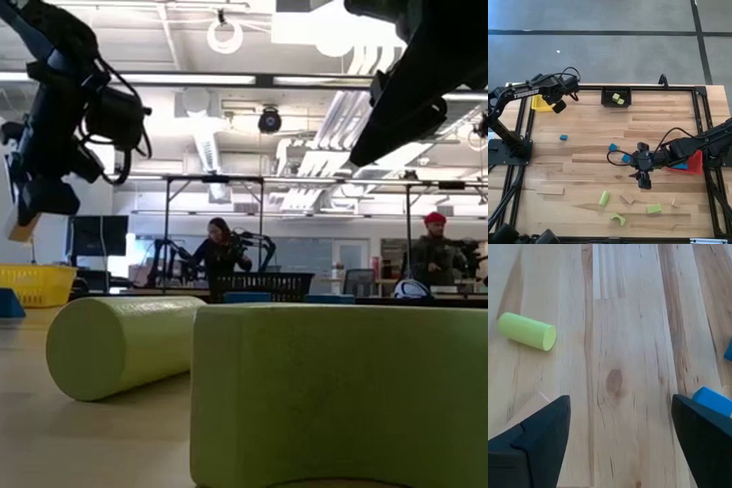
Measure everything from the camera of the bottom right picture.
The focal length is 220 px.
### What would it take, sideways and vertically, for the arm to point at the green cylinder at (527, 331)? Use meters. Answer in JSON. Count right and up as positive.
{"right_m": -0.093, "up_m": 0.008}

